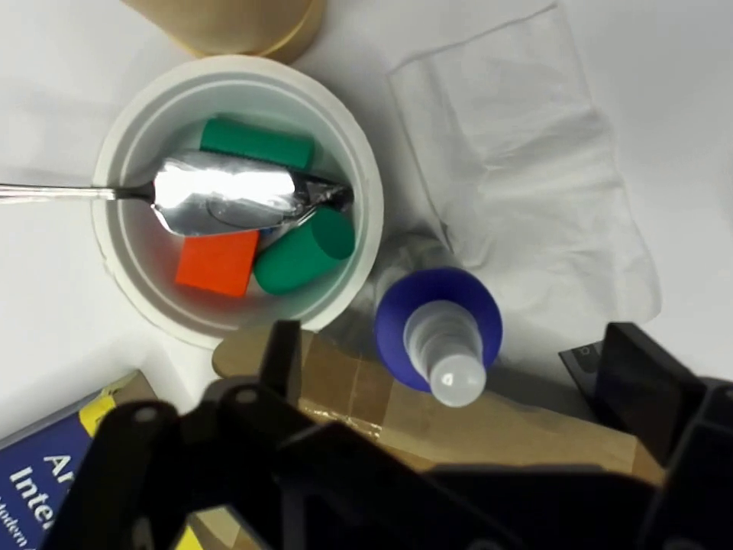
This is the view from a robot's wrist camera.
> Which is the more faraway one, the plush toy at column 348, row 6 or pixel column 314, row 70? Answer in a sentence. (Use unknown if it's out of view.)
unknown
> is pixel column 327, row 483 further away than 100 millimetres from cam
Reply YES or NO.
NO
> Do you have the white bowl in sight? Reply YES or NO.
YES
